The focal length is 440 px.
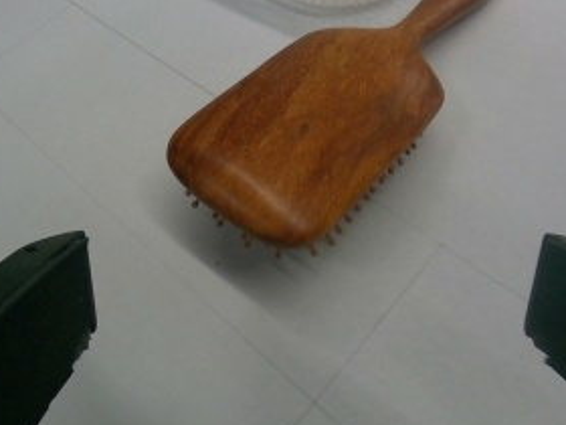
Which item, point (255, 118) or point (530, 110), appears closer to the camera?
point (255, 118)

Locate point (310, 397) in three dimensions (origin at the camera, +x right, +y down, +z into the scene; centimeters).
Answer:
(1.1, 7.8, 18.3)

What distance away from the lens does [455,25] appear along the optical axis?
0.27 metres

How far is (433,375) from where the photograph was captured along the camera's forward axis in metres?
0.18

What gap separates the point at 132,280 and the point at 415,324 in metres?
0.14

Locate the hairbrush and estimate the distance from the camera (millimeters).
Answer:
[316,136], 181 millimeters

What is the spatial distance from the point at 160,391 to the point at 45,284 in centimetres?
13.6

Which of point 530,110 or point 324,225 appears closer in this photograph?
point 324,225

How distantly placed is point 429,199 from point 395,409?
100 millimetres

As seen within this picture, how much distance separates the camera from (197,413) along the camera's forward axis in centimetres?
18.4

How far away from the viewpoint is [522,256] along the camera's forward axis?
0.666ft

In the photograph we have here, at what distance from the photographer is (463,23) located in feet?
0.89

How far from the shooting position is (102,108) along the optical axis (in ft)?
0.88

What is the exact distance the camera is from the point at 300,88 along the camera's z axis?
0.20 meters

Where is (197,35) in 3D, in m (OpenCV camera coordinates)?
(-0.057, -0.116, 0.290)

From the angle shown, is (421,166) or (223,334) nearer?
(223,334)

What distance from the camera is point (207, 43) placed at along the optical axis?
0.29m

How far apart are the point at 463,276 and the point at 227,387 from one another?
0.12m
